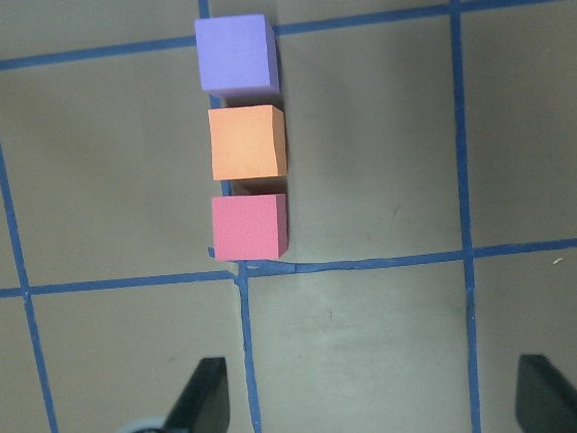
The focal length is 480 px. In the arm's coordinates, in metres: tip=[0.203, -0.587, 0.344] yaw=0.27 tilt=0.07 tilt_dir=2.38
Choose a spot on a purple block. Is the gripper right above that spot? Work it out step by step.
Purple block: pixel (237, 48)
Where the gripper would land: (368, 234)
Gap right in the image ≈ -0.114 m
Gap up in the image ≈ 0.170 m
Image right, in the arm's axes = (cos(yaw), sin(yaw)) = (cos(0.27), sin(0.27)) = (0.964, 0.267)
Image up, in the arm's axes = (-sin(yaw), cos(yaw)) = (-0.267, 0.964)
Move = gap right × image right + gap up × image up = -0.114 × (0.964, 0.267) + 0.170 × (-0.267, 0.964) = (-0.155, 0.133) m
Target = tip + move = (0.203, -0.587) + (-0.155, 0.133) = (0.048, -0.454) m
Distance to move = √((-0.155)² + 0.133²) = 0.204 m
Lined up (within 0.02 m)? 0.204 ≥ 0.02, so no
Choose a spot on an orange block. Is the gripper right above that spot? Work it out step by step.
Orange block: pixel (248, 141)
Where the gripper would land: (368, 234)
Gap right in the image ≈ -0.107 m
Gap up in the image ≈ 0.092 m
Image right, in the arm's axes = (cos(yaw), sin(yaw)) = (cos(0.27), sin(0.27)) = (0.964, 0.267)
Image up, in the arm's axes = (-sin(yaw), cos(yaw)) = (-0.267, 0.964)
Move = gap right × image right + gap up × image up = -0.107 × (0.964, 0.267) + 0.092 × (-0.267, 0.964) = (-0.128, 0.060) m
Target = tip + move = (0.203, -0.587) + (-0.128, 0.060) = (0.075, -0.527) m
Distance to move = √((-0.128)² + 0.060²) = 0.141 m
Lined up (within 0.02 m)? 0.141 ≥ 0.02, so no
